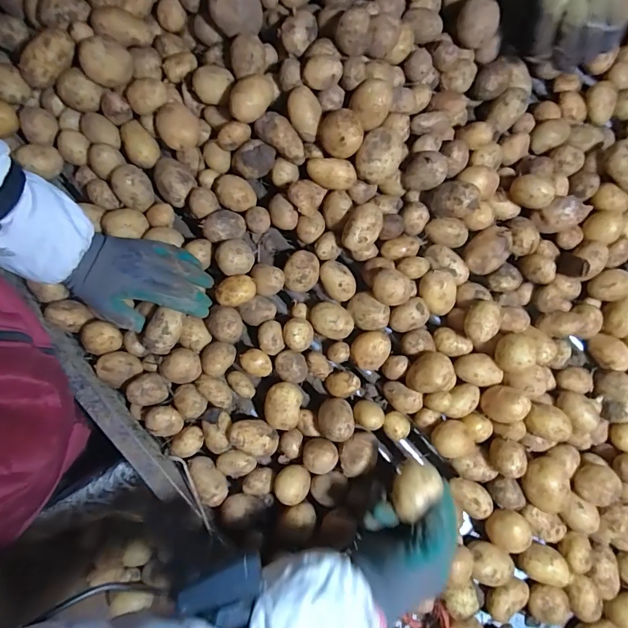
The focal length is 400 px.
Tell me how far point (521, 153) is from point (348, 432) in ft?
1.506

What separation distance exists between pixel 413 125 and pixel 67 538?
0.786 m

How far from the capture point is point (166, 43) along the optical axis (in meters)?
0.575

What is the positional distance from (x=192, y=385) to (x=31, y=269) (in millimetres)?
224

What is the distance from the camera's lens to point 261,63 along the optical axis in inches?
20.97

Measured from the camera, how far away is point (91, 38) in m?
0.508

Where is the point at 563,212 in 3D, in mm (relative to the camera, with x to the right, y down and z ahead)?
(324, -131, 543)

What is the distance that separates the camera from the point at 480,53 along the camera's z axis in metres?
0.615

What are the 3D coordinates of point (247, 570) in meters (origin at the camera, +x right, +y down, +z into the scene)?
(-0.055, 0.214, 0.325)

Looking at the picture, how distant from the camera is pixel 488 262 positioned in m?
0.544

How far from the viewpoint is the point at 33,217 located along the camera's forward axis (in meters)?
0.409

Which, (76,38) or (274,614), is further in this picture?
(76,38)

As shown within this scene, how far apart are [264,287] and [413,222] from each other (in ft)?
0.723

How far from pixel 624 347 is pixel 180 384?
0.583 meters

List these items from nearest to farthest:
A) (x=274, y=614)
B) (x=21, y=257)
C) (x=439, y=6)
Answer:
(x=274, y=614) < (x=21, y=257) < (x=439, y=6)

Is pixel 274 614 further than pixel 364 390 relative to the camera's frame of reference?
No

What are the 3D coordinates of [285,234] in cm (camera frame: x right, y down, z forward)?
(-4.2, -11.3, 58.0)

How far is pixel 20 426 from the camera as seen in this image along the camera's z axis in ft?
0.965

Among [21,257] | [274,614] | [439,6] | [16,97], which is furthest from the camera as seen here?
[439,6]

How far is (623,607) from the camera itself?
49.1cm

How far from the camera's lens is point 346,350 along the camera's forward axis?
0.534m

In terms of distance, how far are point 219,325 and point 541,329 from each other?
0.427 metres

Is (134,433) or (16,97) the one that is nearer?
(134,433)
